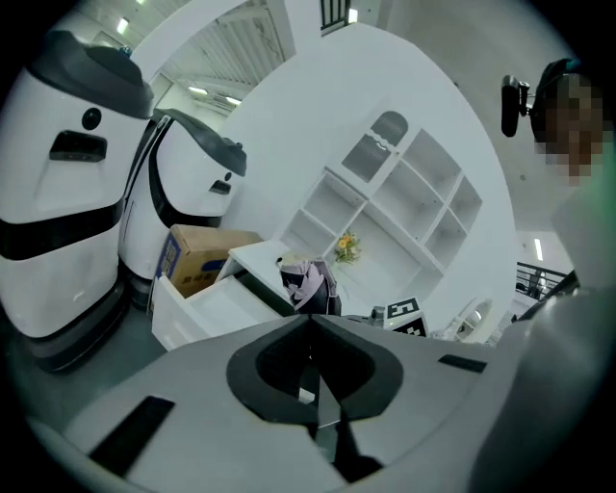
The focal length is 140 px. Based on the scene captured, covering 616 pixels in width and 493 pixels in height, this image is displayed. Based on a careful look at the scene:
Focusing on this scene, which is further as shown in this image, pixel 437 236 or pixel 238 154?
pixel 437 236

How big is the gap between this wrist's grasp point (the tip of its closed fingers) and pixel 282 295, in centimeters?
38.3

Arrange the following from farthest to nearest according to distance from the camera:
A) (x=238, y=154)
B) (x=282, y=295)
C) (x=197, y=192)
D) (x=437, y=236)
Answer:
(x=437, y=236) → (x=238, y=154) → (x=197, y=192) → (x=282, y=295)

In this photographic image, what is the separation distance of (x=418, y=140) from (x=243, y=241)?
1.351m

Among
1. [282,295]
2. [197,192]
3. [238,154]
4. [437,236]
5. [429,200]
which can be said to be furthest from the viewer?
[437,236]

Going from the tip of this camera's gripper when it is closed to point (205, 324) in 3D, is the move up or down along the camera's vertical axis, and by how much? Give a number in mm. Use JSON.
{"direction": "down", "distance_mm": 98}

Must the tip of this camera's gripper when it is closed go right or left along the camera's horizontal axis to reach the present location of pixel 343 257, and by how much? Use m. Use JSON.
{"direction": "right", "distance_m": 0.213}

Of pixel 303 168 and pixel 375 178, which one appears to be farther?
pixel 303 168

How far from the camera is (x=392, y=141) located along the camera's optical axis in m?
0.684

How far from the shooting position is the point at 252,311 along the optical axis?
0.535 metres

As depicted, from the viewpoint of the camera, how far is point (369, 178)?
2.388ft

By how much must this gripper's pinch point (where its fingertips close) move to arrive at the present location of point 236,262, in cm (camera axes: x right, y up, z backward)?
(-30.5, -1.5, -44.5)

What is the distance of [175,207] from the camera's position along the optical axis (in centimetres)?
52.1

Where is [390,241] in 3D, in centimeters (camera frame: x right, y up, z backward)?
(60.7, 3.3, -100.3)

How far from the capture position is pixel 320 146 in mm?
984

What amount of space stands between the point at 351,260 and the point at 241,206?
944 millimetres

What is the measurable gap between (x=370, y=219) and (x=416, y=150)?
2.168ft

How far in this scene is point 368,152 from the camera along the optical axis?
2.337 ft

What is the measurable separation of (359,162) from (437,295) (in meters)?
1.246

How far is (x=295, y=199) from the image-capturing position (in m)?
1.052

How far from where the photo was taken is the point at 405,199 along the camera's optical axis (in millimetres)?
942

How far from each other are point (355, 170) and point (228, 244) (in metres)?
0.768

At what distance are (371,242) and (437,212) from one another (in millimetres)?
492

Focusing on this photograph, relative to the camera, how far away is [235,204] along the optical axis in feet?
3.607

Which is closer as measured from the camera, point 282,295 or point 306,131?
point 282,295

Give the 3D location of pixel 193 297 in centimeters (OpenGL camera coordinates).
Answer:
(-33.9, -15.2, -34.9)

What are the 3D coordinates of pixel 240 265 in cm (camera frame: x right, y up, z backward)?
(-31.4, -9.0, -62.2)
